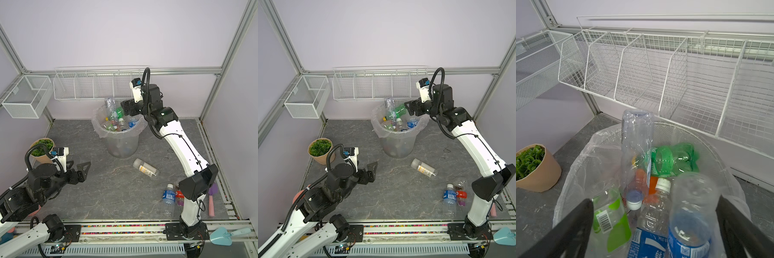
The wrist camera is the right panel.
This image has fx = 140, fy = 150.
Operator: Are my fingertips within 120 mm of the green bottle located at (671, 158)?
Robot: no
